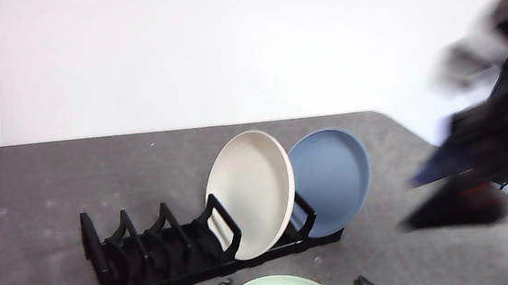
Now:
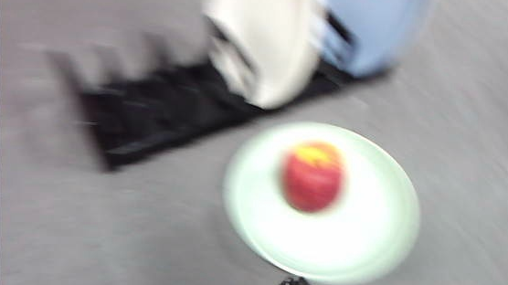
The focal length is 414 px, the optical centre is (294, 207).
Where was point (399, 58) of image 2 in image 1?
[345, 225]
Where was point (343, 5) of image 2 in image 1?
[305, 190]
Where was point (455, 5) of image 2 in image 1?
[385, 188]
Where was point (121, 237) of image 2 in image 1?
out of view
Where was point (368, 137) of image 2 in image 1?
out of view
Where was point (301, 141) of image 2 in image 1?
out of view
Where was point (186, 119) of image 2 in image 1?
[178, 268]
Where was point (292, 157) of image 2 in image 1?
out of view
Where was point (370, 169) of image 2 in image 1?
out of view
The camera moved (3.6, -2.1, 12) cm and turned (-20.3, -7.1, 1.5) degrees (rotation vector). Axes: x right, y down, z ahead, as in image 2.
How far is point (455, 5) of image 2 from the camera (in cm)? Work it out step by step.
In image 1: (385, 188)
Lens distortion: small
With the camera's turn undone = (385, 188) rotated by (20.3, 7.1, -1.5) degrees = (449, 24)
Disparity in y = 24 - 5 = 19 px
Pixels from centre = 24 - 207 = -183 px
Depth = (focal length * move down - pixels from centre * move ahead) / disparity = (414 * (-2.1) - (-183) * 12) / 19 = (-869.4 - (-2196)) / 19 = 1326.6 / 19 = 69.8 cm
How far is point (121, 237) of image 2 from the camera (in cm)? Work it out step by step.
In image 1: out of view, so can't triangulate
Depth by eye ~ 43.1 cm
